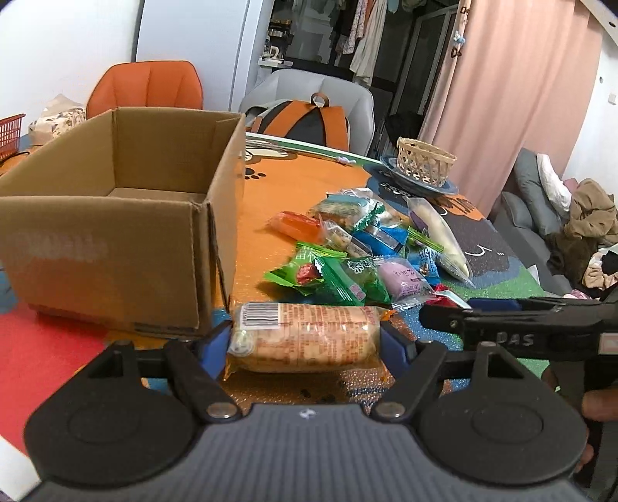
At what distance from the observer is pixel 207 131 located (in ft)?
0.877

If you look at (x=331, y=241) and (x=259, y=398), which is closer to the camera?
(x=259, y=398)

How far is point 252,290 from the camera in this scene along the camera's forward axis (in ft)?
0.720

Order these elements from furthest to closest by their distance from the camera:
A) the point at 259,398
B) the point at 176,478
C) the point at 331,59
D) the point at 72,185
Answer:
the point at 331,59
the point at 72,185
the point at 259,398
the point at 176,478

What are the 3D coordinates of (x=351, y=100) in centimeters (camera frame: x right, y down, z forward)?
(15.2, -52.8, 85.8)

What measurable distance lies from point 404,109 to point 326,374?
3.174 meters

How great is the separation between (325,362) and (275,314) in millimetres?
34

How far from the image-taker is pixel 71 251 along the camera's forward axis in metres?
0.110

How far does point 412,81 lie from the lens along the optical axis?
2484 mm

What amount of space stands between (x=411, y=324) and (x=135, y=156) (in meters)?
0.324

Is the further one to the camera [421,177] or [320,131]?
[320,131]

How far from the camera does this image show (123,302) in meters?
0.137

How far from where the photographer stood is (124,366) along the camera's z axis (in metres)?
0.071

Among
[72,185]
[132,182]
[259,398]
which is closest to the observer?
[259,398]

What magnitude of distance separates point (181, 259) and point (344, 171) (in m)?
0.416

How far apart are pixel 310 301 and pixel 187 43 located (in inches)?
47.82

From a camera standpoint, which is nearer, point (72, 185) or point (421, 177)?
point (72, 185)

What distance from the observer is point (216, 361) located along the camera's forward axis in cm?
11.0

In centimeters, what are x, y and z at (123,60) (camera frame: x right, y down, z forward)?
(-77.3, -83.1, 81.0)

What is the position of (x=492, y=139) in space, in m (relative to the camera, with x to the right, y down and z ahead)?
(1.220, -0.773, 1.477)

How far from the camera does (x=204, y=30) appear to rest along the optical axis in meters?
0.833

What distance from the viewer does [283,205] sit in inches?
13.38

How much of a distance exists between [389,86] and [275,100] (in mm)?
2614
